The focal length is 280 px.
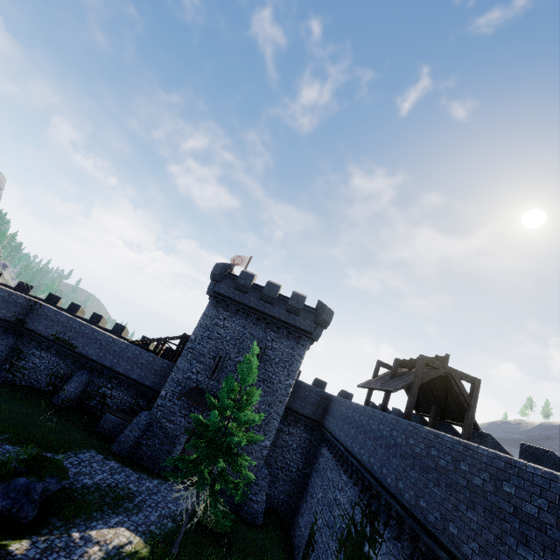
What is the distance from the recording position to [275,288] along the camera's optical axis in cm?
2514

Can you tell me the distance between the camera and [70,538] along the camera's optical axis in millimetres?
12039

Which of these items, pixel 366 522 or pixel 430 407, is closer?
pixel 366 522

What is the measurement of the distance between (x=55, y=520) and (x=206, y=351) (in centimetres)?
1300

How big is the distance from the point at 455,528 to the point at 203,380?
19.7 m

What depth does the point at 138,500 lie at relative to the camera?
659 inches

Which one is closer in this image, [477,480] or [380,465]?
[477,480]

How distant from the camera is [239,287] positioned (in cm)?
2522

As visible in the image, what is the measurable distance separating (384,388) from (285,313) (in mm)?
11696

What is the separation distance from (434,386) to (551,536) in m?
11.4

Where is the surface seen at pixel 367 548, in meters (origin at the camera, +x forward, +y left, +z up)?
(11.39, -3.54, -10.91)

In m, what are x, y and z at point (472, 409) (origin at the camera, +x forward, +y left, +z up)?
(13.45, -9.23, -6.24)

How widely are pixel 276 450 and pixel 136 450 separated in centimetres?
1128

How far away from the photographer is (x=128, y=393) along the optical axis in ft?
86.1

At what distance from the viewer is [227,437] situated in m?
14.3

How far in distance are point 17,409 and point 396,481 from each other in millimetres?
25939

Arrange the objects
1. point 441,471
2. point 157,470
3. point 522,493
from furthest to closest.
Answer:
point 157,470 > point 441,471 > point 522,493

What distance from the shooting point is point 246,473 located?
1462cm

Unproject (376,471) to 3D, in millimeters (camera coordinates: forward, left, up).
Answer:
(12102, -4179, -8263)

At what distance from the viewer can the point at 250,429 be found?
22422mm

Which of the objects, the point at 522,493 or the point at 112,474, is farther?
the point at 112,474

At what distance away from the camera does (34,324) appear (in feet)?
90.1

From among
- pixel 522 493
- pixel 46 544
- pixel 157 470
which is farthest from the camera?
pixel 157 470
